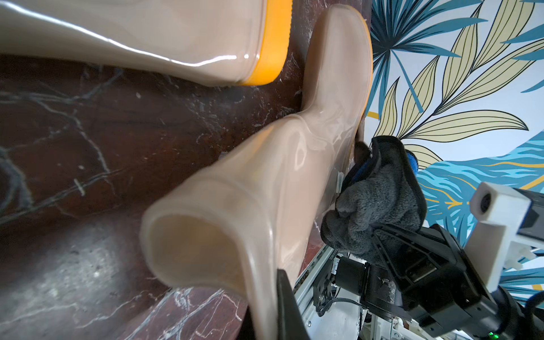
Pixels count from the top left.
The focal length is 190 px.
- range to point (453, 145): 51.7 cm
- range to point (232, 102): 17.8 cm
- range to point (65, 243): 10.0 cm
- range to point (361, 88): 22.3 cm
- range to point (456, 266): 18.1 cm
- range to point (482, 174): 49.4 cm
